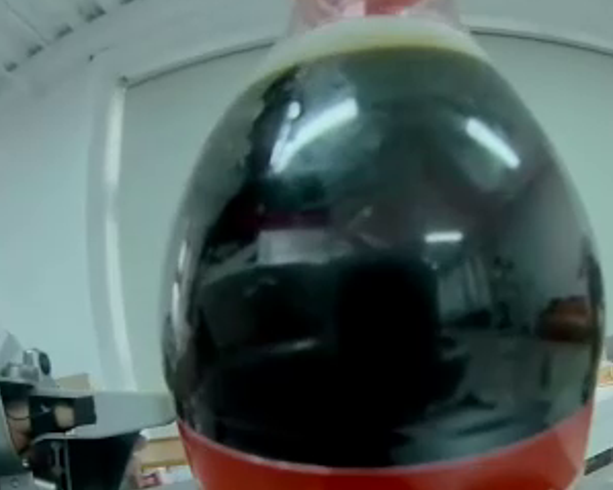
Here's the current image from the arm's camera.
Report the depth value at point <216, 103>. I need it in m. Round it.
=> 1.7 m.
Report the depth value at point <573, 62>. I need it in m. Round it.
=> 1.5 m.
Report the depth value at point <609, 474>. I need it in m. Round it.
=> 0.7 m.
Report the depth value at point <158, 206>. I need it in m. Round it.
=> 1.7 m.
